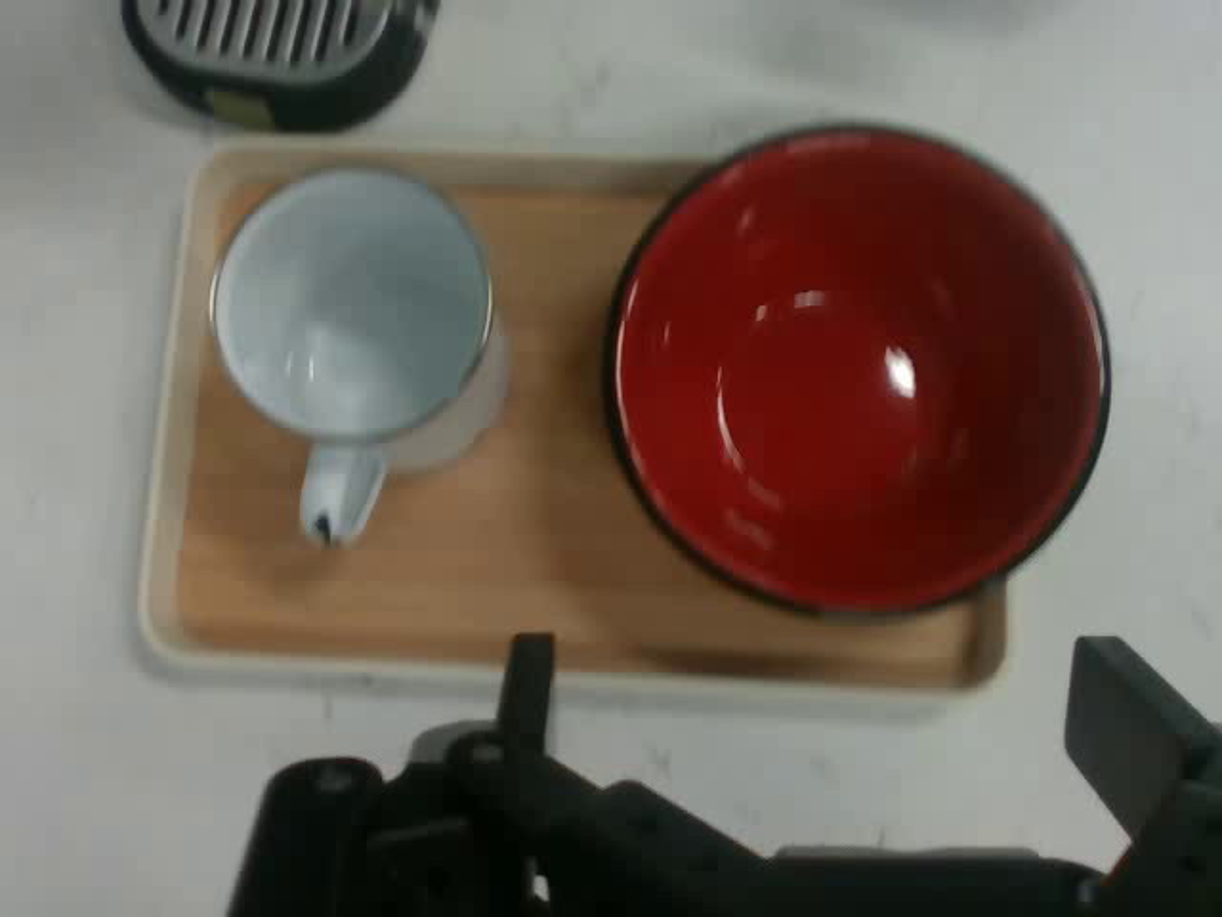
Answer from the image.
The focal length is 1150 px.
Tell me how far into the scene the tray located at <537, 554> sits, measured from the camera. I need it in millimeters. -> Its depth is about 419 millimeters.
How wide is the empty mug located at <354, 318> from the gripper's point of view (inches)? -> It measures about 3 inches.
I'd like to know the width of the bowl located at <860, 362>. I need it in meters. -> roughly 0.16 meters
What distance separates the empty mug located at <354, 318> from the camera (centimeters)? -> Close to 38 centimeters.
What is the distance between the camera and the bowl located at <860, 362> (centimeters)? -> The bowl located at <860, 362> sits about 42 centimeters away.
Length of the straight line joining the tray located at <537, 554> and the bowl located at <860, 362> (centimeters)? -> Roughly 14 centimeters in a straight line.
